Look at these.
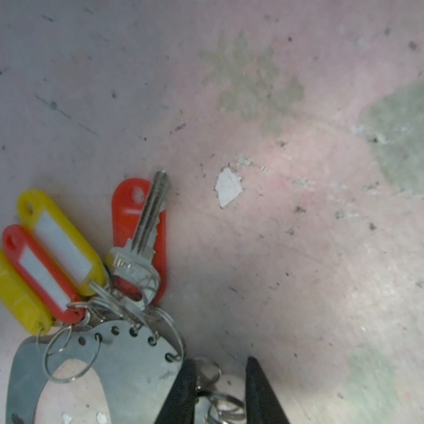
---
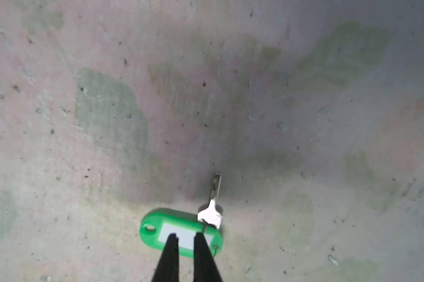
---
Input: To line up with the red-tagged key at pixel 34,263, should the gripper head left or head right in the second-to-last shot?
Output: left
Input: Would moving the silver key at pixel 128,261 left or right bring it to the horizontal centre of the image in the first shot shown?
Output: right
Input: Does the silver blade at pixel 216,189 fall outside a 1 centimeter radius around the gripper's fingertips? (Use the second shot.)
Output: yes
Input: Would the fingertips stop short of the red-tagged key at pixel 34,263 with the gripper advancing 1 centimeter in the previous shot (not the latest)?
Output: yes
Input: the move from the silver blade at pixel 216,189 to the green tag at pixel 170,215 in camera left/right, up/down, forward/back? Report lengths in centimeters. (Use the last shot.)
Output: 2.6 left; 1.4 down; 0.1 forward
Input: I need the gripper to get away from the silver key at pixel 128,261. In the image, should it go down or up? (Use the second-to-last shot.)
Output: down
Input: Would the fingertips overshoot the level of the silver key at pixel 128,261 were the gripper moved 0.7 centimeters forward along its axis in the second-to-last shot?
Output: no
